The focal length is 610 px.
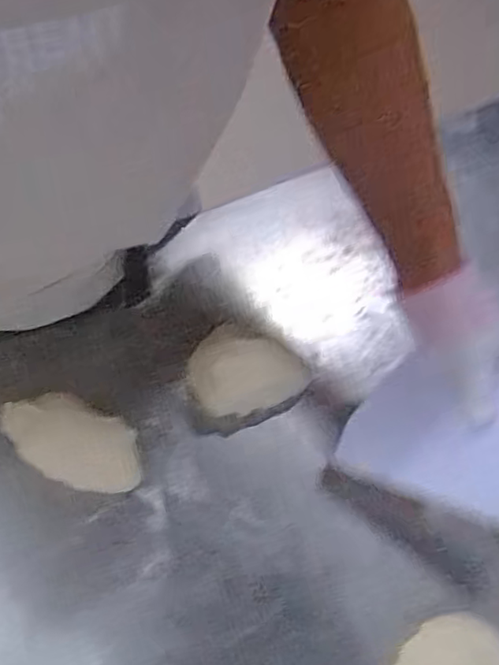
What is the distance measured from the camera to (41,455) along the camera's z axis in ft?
1.840

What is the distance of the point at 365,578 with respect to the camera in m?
0.586

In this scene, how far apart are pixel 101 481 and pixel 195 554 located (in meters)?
0.118

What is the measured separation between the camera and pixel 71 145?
32.9 centimetres

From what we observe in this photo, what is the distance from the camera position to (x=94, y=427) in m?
0.563

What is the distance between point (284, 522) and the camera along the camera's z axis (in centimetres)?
59.9

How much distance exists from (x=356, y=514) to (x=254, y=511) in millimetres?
102

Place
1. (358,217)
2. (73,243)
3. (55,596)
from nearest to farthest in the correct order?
(73,243) < (55,596) < (358,217)

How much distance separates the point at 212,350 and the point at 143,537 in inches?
8.13

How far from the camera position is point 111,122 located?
1.065ft

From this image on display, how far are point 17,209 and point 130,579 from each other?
360mm

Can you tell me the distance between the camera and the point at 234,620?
54.6 centimetres

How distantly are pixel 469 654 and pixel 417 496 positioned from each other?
153 mm

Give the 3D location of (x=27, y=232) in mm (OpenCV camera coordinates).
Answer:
(-140, -61, 386)

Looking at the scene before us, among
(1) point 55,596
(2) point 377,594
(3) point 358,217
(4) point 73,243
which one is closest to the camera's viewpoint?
(4) point 73,243

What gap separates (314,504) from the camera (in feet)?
2.002

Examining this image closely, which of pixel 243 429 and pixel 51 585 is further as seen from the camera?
pixel 243 429

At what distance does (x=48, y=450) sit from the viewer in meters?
0.560

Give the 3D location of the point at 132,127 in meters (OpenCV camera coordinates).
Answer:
(-0.062, -0.102, 0.332)

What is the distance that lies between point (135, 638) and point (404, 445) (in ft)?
1.011

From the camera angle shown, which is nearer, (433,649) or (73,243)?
(73,243)

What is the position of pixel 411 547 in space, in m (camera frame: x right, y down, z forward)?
(0.157, 0.212, 0.591)

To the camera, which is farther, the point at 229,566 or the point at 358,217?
the point at 358,217
